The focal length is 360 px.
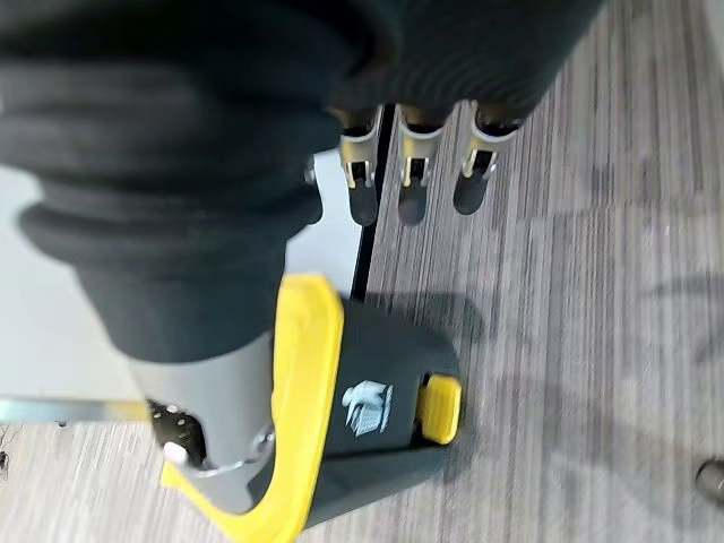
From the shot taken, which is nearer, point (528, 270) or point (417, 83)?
point (417, 83)

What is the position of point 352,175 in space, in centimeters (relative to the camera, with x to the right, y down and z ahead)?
(0.2, -4.8, 14.8)

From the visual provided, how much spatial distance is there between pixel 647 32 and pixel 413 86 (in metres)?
0.87

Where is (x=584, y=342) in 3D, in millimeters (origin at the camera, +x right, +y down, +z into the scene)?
(383, 85, 573)

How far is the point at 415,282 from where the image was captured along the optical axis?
0.81 meters

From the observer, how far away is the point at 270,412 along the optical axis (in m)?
0.10

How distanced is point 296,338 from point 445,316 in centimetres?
41.4

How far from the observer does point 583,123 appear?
2.161 feet

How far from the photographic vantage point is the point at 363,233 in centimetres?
93.9

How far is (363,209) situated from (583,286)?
57.6cm

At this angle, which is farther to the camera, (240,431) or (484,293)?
(484,293)

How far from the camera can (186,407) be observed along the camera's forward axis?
75mm

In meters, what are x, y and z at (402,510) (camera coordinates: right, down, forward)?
(0.107, 0.430, 0.687)

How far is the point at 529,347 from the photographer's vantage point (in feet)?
2.04

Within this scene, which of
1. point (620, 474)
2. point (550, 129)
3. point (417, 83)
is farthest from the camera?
point (550, 129)

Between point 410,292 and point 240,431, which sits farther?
point 410,292

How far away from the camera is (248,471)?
0.10 m

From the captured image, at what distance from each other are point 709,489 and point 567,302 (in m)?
0.30

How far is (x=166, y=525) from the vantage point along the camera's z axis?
117.2 cm

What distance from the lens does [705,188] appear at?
0.52 meters

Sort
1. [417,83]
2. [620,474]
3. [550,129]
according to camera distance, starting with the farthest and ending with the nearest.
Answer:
[550,129]
[620,474]
[417,83]

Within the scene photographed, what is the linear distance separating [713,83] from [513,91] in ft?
2.50

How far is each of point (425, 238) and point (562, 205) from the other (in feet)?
0.90
